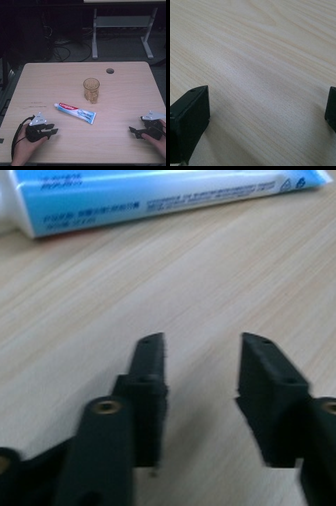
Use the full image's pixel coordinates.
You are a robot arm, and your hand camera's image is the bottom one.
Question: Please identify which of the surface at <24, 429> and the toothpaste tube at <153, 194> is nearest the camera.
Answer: The surface at <24, 429> is in front.

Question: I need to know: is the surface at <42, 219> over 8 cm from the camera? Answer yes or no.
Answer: yes

